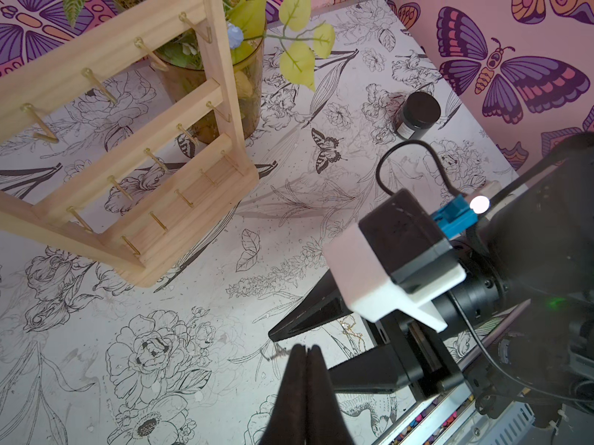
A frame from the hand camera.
Tell me which of the surface at (482, 156) and the surface at (12, 161) sits nearer to the lens.
Answer:
the surface at (12, 161)
Not the pixel distance, the real one: how far is the surface at (26, 258) from the surface at (12, 161)?
Answer:
6.0 inches
Do you think the surface at (488, 116) or the surface at (26, 258) is closer to the camera?
Answer:
the surface at (26, 258)
At what distance from the camera does the surface at (255, 271) appear?
Answer:
15.9 inches
Can you tell how far the surface at (428, 410) is from the camera?
Answer:
15.0 inches
How much distance lies between the surface at (488, 116) and the surface at (482, 156), point to point?
Answer:
4.3 inches
Give the 3D distance separating the surface at (255, 271) and the surface at (268, 138).
Answer:
9.2 inches
Give me the range from the camera to the surface at (268, 138).
Answer:
18.5 inches
